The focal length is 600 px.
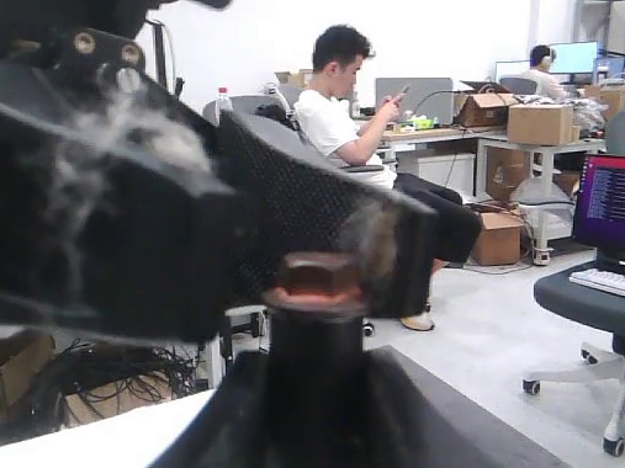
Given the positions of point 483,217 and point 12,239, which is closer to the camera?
point 12,239

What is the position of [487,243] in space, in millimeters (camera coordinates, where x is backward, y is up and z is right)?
(-3197, -49, 924)

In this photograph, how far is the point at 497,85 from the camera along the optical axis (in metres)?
3.62

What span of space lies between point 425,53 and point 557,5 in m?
1.35

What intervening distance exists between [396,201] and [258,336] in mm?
2442

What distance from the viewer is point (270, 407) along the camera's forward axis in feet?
0.35

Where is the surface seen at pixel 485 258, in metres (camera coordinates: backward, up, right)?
(-3.223, -0.128, 0.918)

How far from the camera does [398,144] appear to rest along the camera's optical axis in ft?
11.32

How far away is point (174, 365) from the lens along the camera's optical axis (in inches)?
79.13

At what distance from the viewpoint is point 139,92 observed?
157 millimetres

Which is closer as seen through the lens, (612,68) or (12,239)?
(12,239)

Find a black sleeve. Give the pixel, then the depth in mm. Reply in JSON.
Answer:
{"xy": [313, 411], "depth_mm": 105}

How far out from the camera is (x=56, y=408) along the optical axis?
1766 millimetres

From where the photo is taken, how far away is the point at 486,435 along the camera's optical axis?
2.184 feet

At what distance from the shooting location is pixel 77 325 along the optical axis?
10.3 cm

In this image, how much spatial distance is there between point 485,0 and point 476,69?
0.55 m
